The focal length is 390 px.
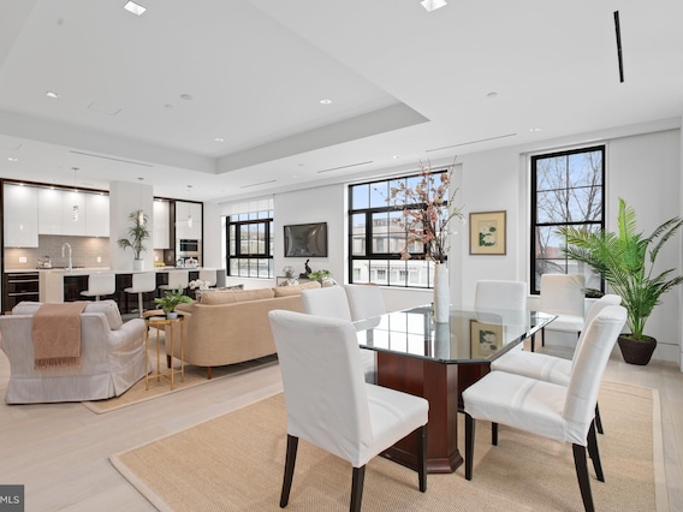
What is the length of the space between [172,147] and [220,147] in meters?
0.77

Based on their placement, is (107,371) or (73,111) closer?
(107,371)

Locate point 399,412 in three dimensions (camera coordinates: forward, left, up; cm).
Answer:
(182, -27, -72)

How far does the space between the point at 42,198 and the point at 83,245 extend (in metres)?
1.31

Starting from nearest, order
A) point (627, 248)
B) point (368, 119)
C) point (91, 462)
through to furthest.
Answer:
point (91, 462) < point (627, 248) < point (368, 119)

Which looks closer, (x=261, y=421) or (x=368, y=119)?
(x=261, y=421)

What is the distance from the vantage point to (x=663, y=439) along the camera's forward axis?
2.60m

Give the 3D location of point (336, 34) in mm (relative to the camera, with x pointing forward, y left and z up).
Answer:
(2585, 39, 1465)

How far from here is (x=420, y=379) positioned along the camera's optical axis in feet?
7.31

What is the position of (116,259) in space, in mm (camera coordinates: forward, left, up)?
(7397, 4368, -58)

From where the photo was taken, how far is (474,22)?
2507 millimetres

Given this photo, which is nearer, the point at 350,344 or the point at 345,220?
the point at 350,344

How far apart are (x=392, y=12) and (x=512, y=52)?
1052mm

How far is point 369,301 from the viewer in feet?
11.8

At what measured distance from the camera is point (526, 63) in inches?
120

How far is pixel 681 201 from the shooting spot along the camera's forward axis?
13.8 feet

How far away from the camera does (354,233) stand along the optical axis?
751 cm

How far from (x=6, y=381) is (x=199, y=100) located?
3.41 meters

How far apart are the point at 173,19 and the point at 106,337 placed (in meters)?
2.49

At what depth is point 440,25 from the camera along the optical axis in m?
2.54

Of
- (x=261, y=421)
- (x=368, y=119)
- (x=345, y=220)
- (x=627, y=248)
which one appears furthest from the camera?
(x=345, y=220)

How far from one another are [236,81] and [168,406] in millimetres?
3085

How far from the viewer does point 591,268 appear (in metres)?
5.01
